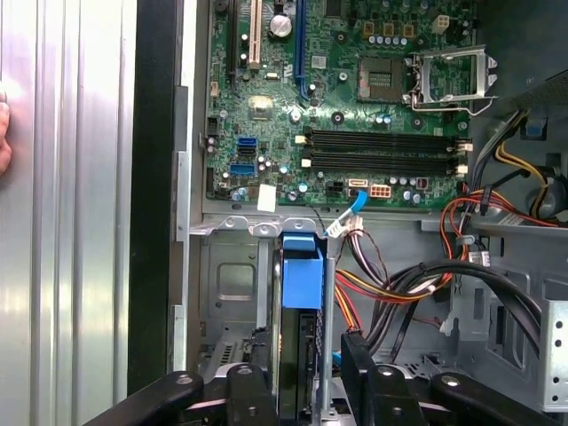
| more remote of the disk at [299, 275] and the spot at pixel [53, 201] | The spot at pixel [53, 201] |
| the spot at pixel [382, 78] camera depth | 33.1cm |
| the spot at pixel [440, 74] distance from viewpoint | 33.2cm |
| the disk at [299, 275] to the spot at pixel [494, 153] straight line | 23.9cm |
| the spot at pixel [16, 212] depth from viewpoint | 34.1cm |
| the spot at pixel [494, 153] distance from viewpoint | 31.6cm |
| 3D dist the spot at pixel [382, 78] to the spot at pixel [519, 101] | 11.8cm |
